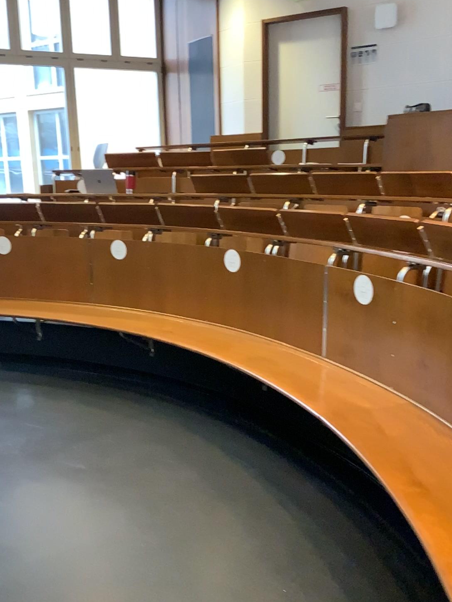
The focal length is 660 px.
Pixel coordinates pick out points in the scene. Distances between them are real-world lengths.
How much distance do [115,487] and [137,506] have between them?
0.22 m

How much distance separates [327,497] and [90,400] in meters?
1.89

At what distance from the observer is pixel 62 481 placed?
10.7 ft

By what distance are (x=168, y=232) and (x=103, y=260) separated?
0.65 m

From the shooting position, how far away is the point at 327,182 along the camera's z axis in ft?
15.7

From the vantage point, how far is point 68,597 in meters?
2.38

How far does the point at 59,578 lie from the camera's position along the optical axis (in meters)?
2.49

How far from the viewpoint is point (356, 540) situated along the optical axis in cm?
271

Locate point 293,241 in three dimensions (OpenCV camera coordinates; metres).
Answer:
(0.38, -0.34, 3.76)

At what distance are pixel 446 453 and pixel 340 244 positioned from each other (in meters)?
1.33

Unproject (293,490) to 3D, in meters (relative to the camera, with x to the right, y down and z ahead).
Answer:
(0.32, 0.89, 3.13)

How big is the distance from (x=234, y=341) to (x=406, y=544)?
60.6 inches

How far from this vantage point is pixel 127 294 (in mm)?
4796

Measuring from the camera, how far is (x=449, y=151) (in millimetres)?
4677

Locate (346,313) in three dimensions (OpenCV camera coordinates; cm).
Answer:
(61, 6, 338)

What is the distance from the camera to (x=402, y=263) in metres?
2.99

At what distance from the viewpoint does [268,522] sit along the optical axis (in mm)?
2868
